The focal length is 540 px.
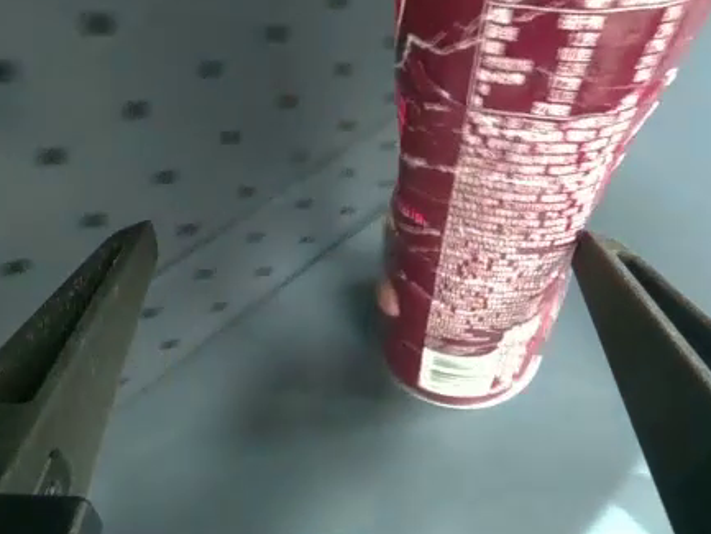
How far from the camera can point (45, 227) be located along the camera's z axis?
135mm

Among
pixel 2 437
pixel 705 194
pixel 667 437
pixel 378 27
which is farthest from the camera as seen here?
pixel 705 194

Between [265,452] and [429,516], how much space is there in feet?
0.207

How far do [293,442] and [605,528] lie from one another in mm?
113

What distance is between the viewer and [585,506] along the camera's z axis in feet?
0.632

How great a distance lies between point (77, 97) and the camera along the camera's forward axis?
0.399ft

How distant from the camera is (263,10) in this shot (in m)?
0.143

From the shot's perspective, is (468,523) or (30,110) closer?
(30,110)

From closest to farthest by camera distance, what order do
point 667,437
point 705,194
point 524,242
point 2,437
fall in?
point 2,437 < point 667,437 < point 524,242 < point 705,194

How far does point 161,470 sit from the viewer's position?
0.625 ft

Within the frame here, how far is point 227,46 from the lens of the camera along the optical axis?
0.142m

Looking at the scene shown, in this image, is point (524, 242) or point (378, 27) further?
point (378, 27)

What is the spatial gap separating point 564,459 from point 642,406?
0.112 m

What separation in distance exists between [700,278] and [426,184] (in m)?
0.196

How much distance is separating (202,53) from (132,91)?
21 millimetres

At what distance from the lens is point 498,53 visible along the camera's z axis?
9.9 cm

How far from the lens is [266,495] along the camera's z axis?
0.620ft

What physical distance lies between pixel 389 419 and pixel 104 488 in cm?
10.8

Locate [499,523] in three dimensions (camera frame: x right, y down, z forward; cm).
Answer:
(5.0, 8.9, 18.8)

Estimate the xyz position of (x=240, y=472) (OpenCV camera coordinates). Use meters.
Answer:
(-0.042, 0.075, 0.193)

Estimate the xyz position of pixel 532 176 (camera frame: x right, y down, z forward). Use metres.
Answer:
(0.037, -0.019, 0.115)

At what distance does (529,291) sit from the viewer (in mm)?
142
